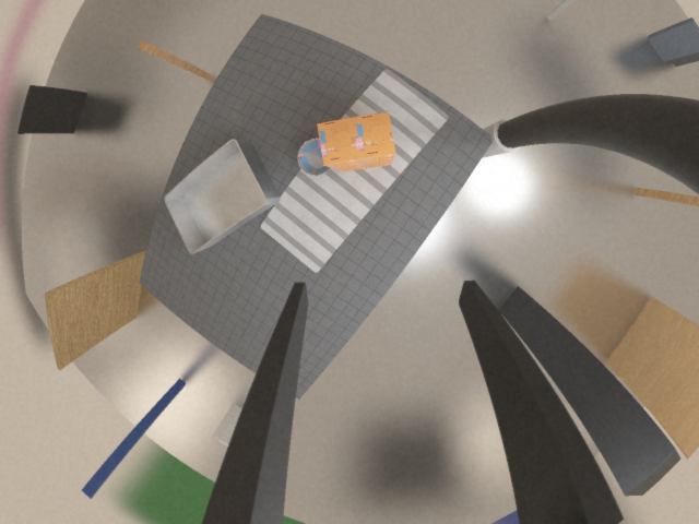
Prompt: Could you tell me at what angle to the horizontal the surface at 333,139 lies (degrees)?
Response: 0

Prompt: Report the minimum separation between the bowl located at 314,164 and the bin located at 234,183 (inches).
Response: 4

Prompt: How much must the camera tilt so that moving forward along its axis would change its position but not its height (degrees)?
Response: 73

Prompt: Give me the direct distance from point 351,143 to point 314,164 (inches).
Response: 11

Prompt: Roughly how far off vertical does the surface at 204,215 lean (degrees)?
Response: 90

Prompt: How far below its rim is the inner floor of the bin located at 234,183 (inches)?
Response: 4

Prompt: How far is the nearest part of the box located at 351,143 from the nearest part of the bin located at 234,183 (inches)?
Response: 7

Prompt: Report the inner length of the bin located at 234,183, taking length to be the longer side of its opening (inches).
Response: 11

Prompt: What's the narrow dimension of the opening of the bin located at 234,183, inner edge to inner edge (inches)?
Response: 7

